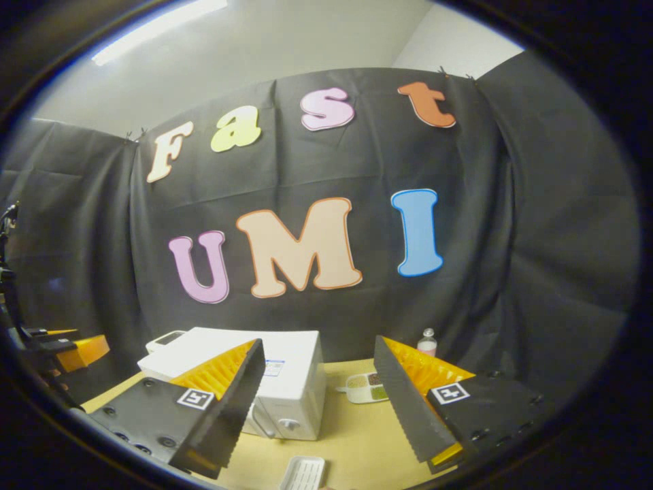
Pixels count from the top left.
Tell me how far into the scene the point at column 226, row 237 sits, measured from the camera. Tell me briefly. Maybe 25.9 inches.
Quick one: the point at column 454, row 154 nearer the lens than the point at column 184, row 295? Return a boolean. True
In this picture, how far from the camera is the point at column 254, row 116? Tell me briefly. 24.7 inches.
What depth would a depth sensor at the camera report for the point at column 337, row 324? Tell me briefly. Looks like 25.8 inches.
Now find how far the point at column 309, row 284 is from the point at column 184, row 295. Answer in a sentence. I get 19.6 inches.
